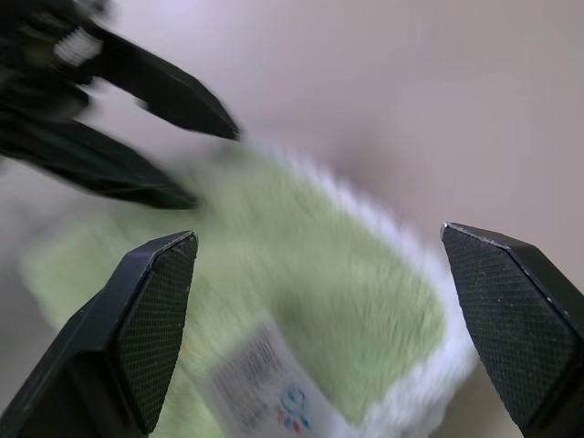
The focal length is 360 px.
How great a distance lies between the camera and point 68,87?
0.150m

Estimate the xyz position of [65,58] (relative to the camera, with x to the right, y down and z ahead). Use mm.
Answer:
(-89, -65, 144)

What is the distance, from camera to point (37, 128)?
0.132 metres

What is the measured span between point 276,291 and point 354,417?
0.053 meters

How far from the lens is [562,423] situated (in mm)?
62

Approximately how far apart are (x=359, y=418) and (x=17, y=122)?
0.158 m

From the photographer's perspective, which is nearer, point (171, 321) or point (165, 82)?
point (171, 321)

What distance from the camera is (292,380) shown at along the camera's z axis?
4.98 inches

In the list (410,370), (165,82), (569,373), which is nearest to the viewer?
(569,373)

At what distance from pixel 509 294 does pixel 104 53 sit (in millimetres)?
180

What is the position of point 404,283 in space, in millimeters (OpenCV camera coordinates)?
(44, 24, 134)

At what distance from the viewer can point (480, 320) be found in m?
0.082

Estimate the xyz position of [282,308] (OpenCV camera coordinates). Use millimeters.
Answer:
(-1, 35, 141)

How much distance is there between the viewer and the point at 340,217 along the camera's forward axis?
16.0 centimetres

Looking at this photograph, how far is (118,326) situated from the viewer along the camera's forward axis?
6.0 centimetres

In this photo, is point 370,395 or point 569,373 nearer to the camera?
point 569,373

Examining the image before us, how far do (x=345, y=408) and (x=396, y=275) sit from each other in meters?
0.050

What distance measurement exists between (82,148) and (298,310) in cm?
10.0

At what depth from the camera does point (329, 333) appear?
0.132m

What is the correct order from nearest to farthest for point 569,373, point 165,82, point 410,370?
point 569,373, point 410,370, point 165,82

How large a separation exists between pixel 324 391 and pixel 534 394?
7.2 cm

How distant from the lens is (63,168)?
4.98 inches
